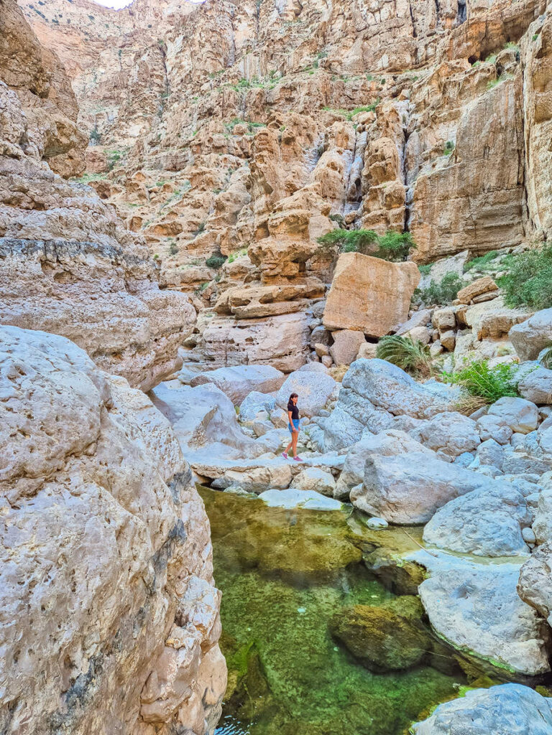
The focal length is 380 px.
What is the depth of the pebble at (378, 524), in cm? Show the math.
Opposite edges: (366, 522), (388, 525)
True span ≈ 23.2 cm
Apparent span = √((388 − 366)² + (525 − 522)²) = 22 px
Distance from the camera = focal length × true span / apparent span = 380 × 23.2 / 22 = 400.7 cm
